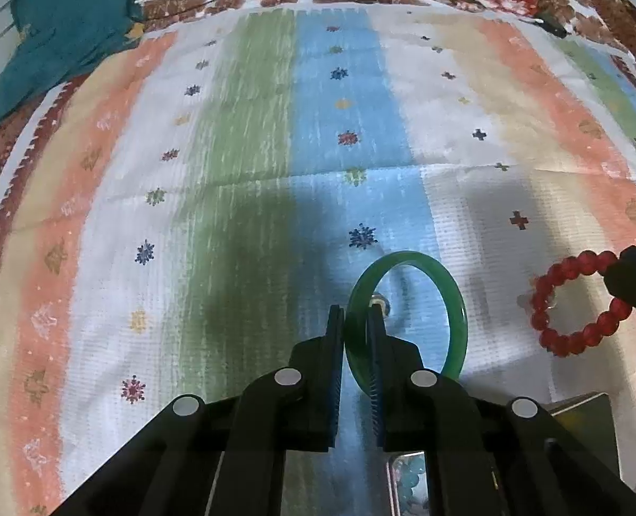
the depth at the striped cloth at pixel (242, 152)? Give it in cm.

30.7

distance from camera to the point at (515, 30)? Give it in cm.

42.6

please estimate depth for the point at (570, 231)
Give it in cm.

24.2

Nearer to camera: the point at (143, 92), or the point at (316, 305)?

point at (316, 305)

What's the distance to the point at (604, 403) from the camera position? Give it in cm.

12.6

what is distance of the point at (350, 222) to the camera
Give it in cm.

26.5

